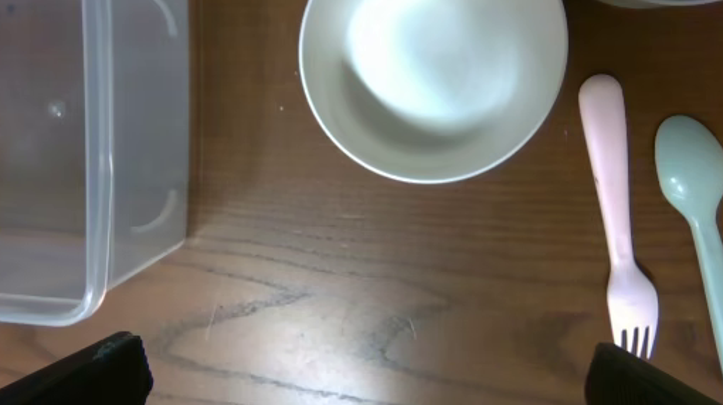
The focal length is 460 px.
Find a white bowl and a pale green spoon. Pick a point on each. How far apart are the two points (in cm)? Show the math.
White bowl: at (431, 48), depth ≈ 24.7 cm
Pale green spoon: at (691, 157), depth ≈ 23.4 cm
Gap across the image ≈ 14.4 cm
Depth gap = 24.7 − 23.4 = 1.3 cm
Distance = √(gap across the image² + depth gap²) = √(14.4² + 1.3²) = 14.5 cm
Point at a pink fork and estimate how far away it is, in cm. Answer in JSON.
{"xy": [630, 288], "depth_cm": 24.8}
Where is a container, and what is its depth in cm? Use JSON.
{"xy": [50, 31], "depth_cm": 27.1}
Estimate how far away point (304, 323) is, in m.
0.28
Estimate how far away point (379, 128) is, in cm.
25.7
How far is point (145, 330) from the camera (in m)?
0.29
